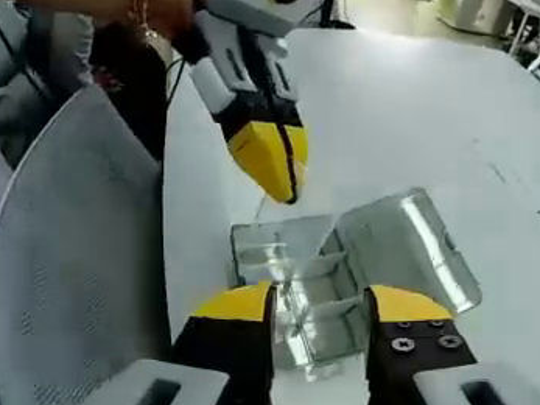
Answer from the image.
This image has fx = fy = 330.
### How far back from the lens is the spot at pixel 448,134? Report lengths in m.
Roughly 0.570 meters.

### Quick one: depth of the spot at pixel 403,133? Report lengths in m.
It's roughly 0.557 meters from the lens.

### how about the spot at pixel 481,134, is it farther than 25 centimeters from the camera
Yes

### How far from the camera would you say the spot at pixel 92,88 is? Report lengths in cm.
It's 32.1 centimeters away.

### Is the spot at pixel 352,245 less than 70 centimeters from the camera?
Yes

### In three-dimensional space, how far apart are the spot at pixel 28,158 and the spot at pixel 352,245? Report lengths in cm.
About 34.7 centimeters apart.

